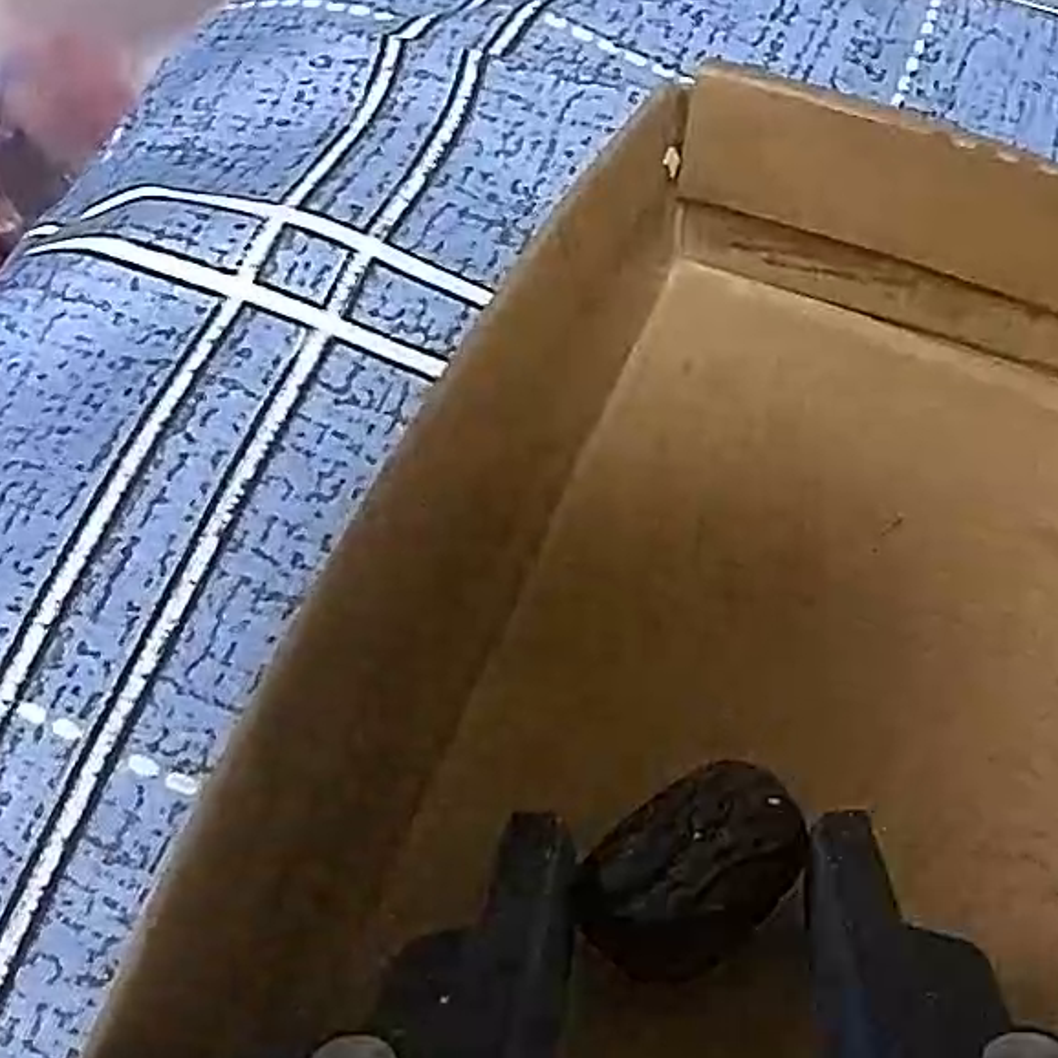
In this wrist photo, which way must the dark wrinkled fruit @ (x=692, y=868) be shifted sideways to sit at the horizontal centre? Left
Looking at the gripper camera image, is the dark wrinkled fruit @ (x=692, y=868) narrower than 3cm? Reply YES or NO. YES
